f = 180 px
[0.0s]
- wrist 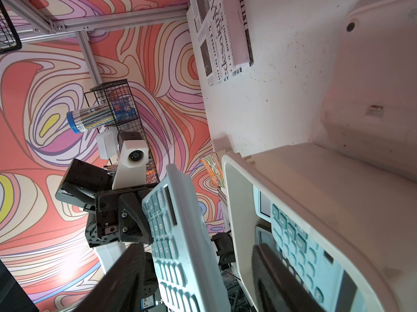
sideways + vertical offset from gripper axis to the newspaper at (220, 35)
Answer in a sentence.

The in-plane displacement between the gripper axis and the newspaper at (220, 35) amounts to 37 mm right and 128 mm up.

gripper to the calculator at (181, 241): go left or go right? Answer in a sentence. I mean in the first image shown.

Relative to the gripper, the calculator at (181, 241) is on the left.

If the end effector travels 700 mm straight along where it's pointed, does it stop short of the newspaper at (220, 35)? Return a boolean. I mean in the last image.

False

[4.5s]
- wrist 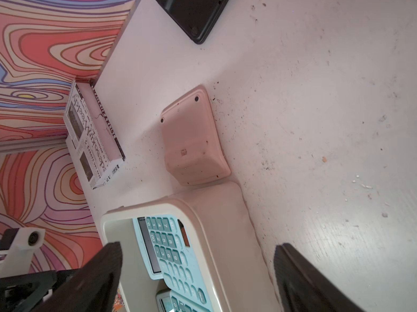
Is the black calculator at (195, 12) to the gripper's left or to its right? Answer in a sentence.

The lateral correction needed for the black calculator at (195, 12) is to the left.

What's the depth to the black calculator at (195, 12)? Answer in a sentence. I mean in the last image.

The camera depth at the black calculator at (195, 12) is 273 mm.

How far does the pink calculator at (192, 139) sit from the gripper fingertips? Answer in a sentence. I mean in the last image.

The pink calculator at (192, 139) lies roughly 217 mm from the fingertips.

